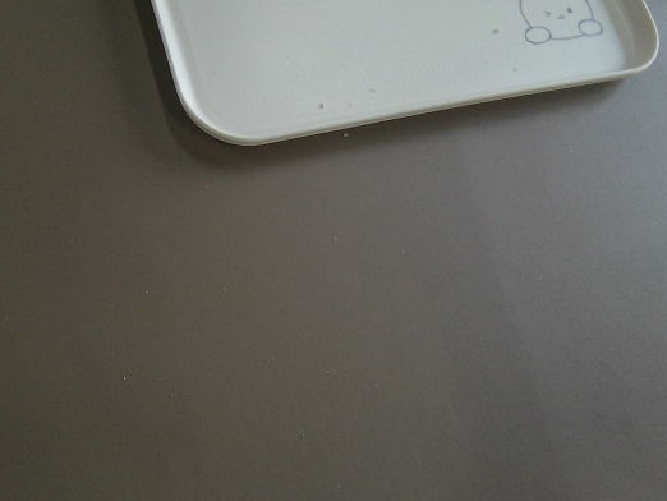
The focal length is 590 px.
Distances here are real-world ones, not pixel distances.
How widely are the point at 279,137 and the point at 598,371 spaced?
210mm

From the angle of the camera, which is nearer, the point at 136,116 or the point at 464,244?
the point at 136,116

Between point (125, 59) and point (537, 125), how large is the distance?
235 millimetres

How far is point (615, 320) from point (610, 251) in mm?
40

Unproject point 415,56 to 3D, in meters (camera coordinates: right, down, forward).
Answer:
(0.048, -0.112, 0.349)

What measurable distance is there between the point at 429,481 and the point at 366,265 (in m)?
0.11

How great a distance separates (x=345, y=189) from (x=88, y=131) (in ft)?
0.43

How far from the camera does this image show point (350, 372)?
286mm

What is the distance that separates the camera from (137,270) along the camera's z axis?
0.27 m

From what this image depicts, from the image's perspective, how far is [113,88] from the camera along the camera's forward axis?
29.8 cm

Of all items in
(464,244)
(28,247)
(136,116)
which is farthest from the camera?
(464,244)

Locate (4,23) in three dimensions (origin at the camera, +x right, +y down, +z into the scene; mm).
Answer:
(-163, -113, 293)

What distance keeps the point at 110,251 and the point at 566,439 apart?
24.5 centimetres

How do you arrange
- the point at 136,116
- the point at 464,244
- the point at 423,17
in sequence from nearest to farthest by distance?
1. the point at 136,116
2. the point at 464,244
3. the point at 423,17

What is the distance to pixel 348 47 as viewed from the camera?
1.113ft

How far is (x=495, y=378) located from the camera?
304mm

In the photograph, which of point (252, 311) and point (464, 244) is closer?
point (252, 311)

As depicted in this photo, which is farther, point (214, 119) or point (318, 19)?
point (318, 19)

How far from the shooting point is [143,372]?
26.2 cm

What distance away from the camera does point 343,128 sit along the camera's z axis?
0.32 meters

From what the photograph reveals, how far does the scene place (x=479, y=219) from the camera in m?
0.33

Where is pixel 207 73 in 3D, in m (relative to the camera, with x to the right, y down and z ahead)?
(-0.066, -0.093, 0.313)

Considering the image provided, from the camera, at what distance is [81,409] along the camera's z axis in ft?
0.82
